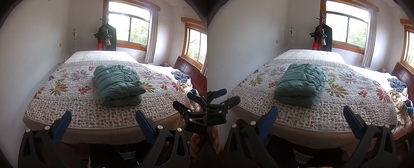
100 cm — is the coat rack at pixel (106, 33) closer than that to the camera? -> no
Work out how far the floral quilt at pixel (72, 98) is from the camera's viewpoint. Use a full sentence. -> From the viewpoint of this photo, the floral quilt at pixel (72, 98) is 41.0 cm away.
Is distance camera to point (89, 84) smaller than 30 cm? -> no
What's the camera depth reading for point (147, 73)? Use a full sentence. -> From the look of it, point (147, 73) is 69.4 cm from the camera.
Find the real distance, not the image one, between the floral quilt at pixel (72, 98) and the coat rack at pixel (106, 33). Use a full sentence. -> The Euclidean distance from the floral quilt at pixel (72, 98) to the coat rack at pixel (106, 33) measures 180.5 cm.
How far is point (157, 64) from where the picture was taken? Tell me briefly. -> Looking through the camera, point (157, 64) is about 231.8 cm away.
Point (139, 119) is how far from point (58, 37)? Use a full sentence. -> A string stretched from point (58, 37) to point (139, 119) would measure 206.3 cm.
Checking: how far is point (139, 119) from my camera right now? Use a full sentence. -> From the look of it, point (139, 119) is 10.1 cm from the camera.
